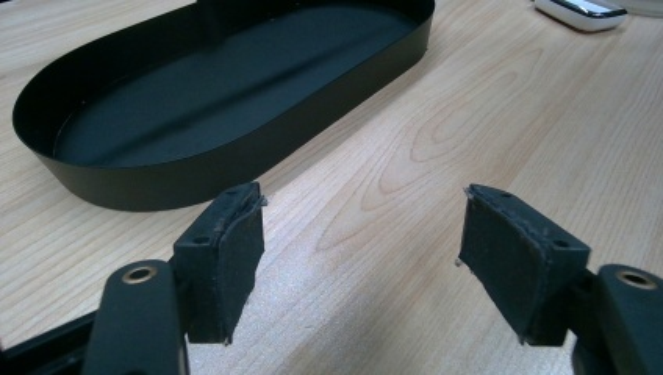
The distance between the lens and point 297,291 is 13.9 cm.
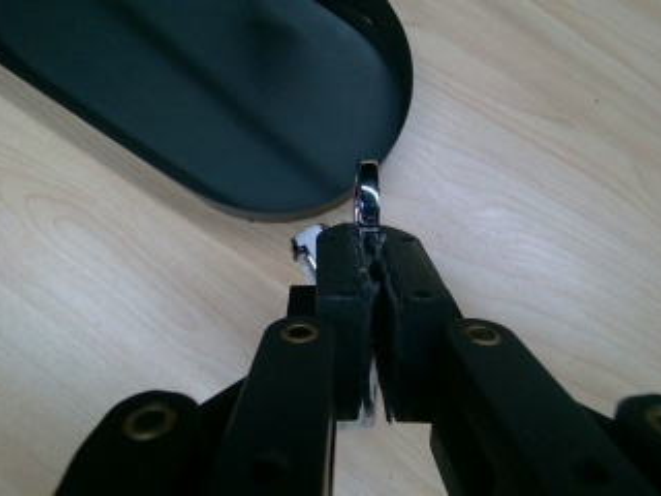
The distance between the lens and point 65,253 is 25.5 cm.
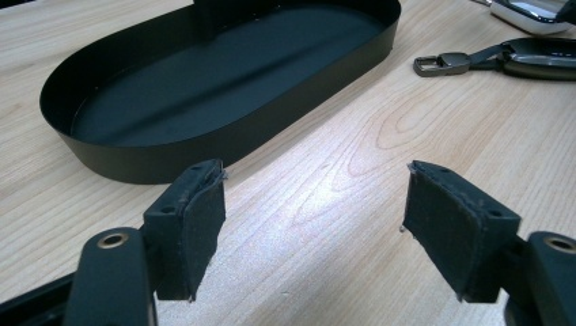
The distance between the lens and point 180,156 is 15.6 cm.
